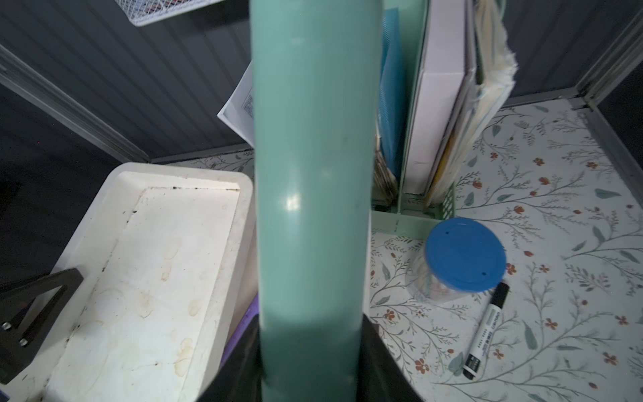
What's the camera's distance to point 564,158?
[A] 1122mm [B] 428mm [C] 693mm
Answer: B
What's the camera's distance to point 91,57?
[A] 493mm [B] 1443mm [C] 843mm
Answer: A
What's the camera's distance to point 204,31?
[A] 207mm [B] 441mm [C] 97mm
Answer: B
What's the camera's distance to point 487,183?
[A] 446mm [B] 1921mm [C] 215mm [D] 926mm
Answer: A
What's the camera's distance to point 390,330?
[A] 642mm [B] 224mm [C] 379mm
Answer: C
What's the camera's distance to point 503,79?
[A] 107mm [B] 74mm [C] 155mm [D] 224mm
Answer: D
